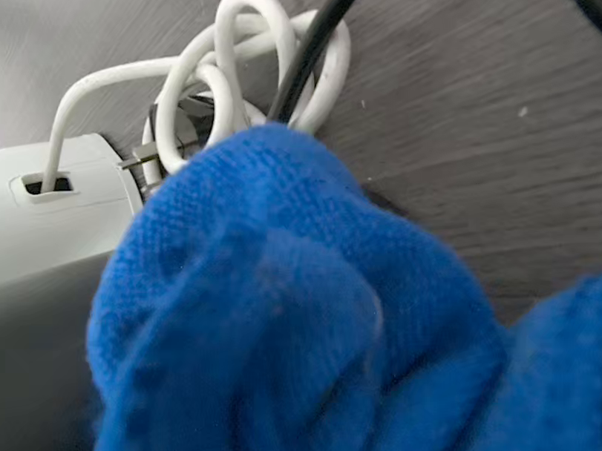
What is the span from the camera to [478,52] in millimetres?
126

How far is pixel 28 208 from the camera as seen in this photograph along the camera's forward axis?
282mm

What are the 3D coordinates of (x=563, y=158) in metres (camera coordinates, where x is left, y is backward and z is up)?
(-0.062, -0.116, 0.015)

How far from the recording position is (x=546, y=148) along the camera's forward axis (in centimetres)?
11.8

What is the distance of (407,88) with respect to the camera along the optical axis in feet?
0.475

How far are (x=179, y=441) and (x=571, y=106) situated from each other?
0.341ft

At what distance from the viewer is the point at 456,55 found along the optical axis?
13.1 cm

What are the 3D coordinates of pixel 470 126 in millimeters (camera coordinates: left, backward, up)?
(-46, -132, 25)

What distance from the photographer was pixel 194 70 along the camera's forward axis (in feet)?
0.578

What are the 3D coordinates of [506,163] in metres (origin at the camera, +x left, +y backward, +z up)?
(-0.053, -0.127, 0.015)

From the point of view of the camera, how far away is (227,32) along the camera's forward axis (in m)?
0.167

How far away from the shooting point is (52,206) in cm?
28.9

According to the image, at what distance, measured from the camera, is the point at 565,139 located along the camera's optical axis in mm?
114
